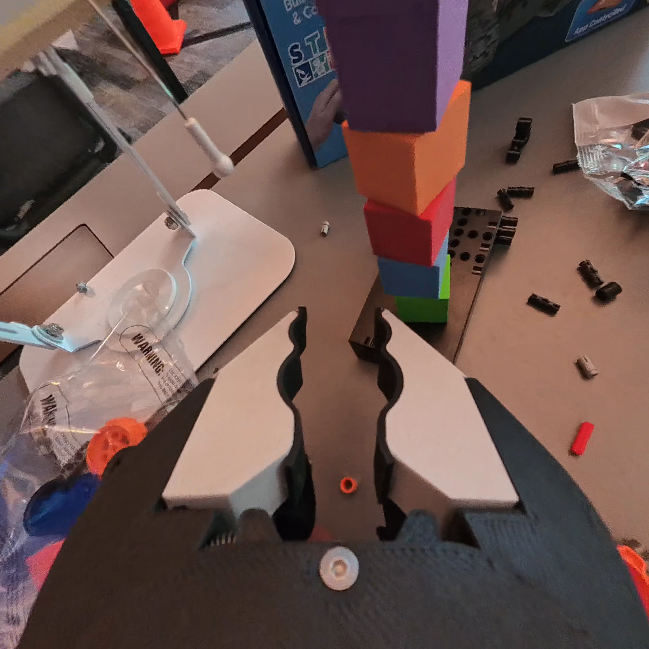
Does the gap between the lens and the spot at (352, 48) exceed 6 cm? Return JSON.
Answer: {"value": true}
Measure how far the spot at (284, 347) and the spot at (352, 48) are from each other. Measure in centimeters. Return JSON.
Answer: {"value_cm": 7.8}
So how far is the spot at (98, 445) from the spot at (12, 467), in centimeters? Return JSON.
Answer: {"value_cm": 6.0}
